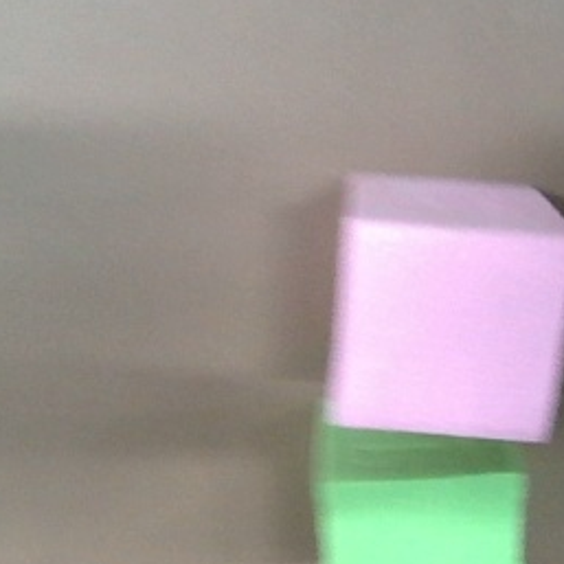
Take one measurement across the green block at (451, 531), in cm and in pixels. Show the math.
Actual span ≈ 5.8 cm
Endpoints: (319, 531), (523, 531)
Span in the image = 523 - 319 = 204 px
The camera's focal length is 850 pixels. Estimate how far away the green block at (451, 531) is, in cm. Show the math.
Distance from the camera = focal length · actual span / span in the image = 850 · 5.8 / 204 = 24.2 cm
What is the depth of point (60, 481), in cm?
31.7
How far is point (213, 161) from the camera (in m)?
0.272
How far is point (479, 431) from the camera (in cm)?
22.8
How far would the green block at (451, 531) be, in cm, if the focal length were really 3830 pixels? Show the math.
Distance from the camera = focal length · actual span / span in the image = 3830 · 5.8 / 204 = 108.9 cm
